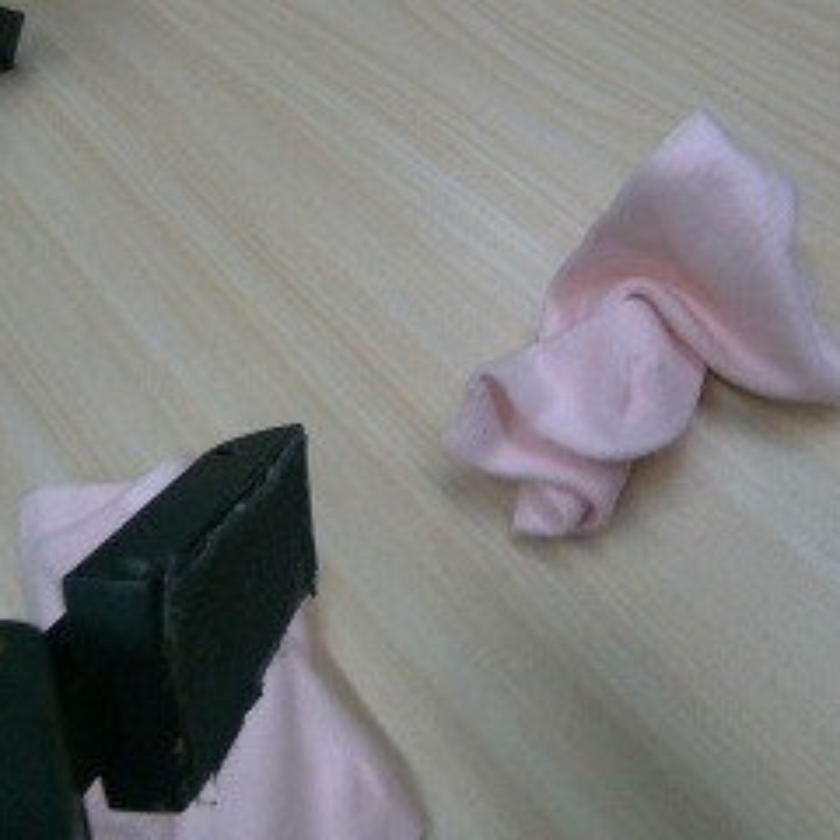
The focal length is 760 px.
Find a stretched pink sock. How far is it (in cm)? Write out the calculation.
Position in the image: (677, 299)
Edge pixels: (519, 486), (793, 237)
Apparent size = sqrt((793 - 519)**2 + (486 - 237)**2) = 370 px
Real size ~ 8.2 cm
Depth = focal length * real size / apparent size = 760 * 8.2 / 370 = 16.8 cm
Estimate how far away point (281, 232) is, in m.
0.231
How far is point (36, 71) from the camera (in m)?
0.270
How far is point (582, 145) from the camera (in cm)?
24.0
